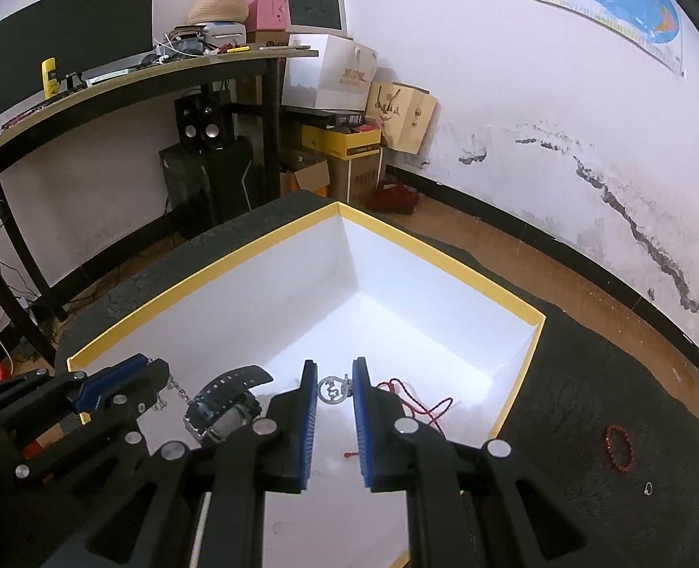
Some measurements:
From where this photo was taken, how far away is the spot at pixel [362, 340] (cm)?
~31.6cm
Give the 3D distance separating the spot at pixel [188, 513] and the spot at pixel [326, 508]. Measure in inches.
~7.3in
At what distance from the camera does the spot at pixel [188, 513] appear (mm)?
~49mm
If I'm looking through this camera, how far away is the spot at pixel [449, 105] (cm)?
~124.7cm
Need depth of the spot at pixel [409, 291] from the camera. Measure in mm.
~310mm
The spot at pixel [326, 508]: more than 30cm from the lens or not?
No
